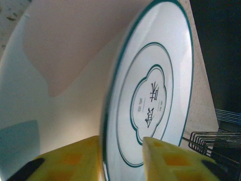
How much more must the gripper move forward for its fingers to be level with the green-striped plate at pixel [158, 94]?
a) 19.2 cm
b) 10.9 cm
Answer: b)
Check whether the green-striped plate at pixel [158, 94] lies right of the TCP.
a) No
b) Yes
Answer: b)
